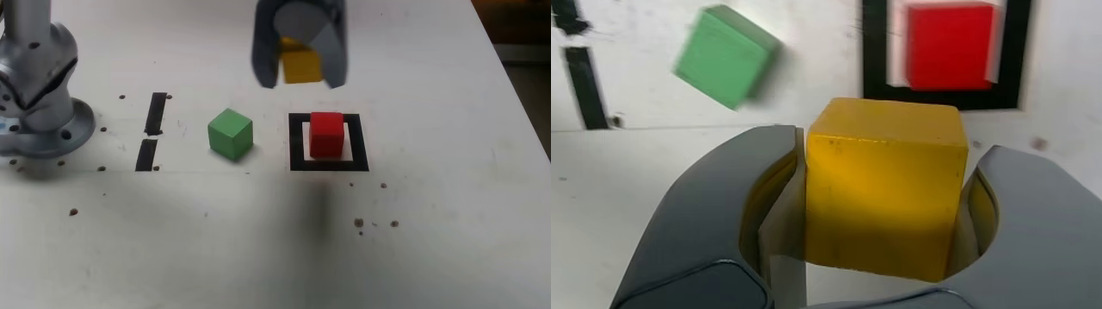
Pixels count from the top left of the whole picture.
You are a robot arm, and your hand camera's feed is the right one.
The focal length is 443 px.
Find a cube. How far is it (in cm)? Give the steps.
Location: (885, 186)
Edge pixels: (807, 177), (960, 196)
Size in the image = √((960 − 807)² + (196 − 177)²) = 154 px
True size ≈ 3.5 cm
Distance = focal length × true size ÷ size in the image = 443 × 3.5 ÷ 154 = 10.1 cm
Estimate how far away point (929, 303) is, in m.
0.06
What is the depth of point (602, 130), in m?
0.30
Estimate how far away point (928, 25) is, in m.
0.21
